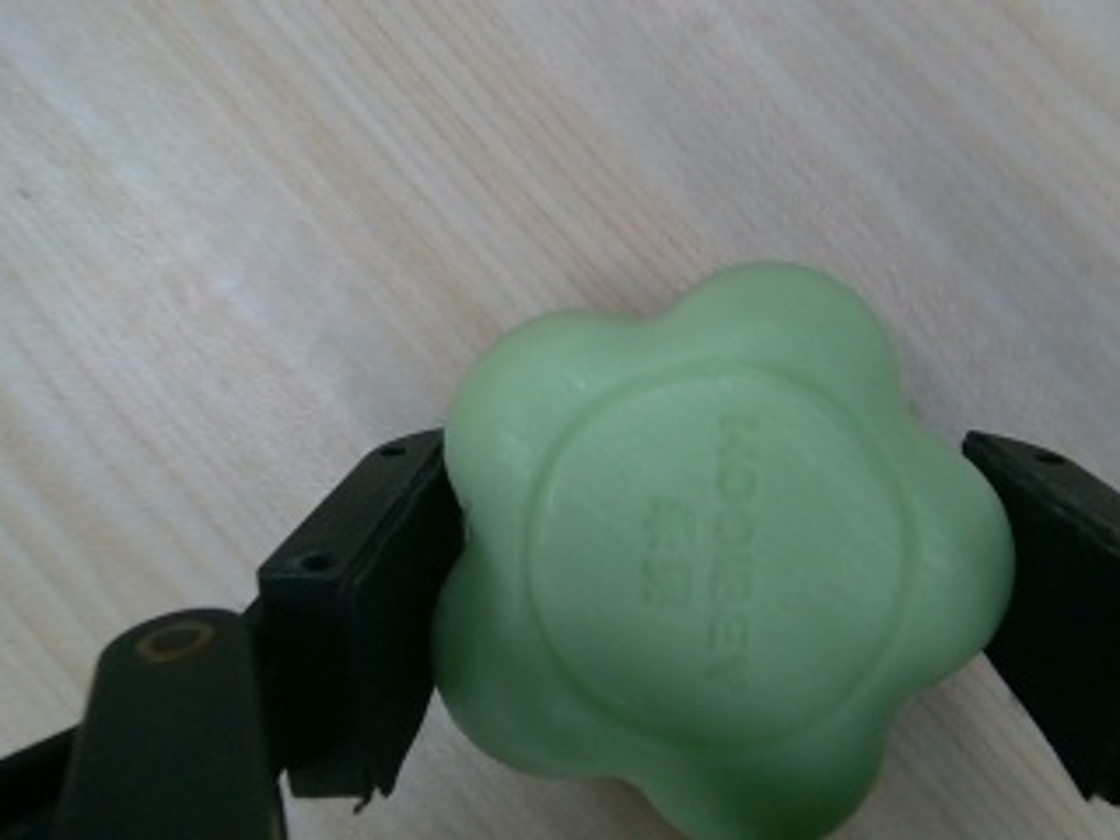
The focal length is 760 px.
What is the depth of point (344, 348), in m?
0.113
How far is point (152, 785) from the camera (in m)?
0.050
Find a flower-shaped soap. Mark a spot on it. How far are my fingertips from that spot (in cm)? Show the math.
Where the fingertips would meet: at (692, 463), depth ≈ 11.2 cm
Flower-shaped soap: at (729, 579), depth ≈ 7.0 cm
Forward = object depth - fingertip depth = 7.0 - 11.2 = -4.2 cm
Right of the fingertips ≈ 0.0 cm
Down from the fingertips ≈ 0.8 cm
Straight-line distance = √(forward² + right² + down²) = √((-4.2)² + 0.0² + 0.8²) = 4.3 cm
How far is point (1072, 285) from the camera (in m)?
0.114
